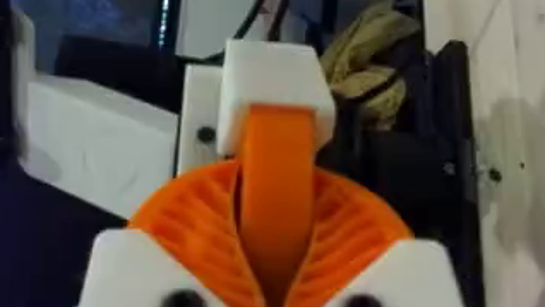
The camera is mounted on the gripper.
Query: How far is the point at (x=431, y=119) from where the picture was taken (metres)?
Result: 0.465
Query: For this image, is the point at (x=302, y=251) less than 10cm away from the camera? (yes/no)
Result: No
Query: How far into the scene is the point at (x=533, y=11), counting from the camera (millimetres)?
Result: 371
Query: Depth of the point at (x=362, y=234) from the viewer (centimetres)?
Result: 16.4
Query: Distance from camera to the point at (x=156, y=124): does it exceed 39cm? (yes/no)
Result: No
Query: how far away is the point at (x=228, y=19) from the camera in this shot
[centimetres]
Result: 227.8
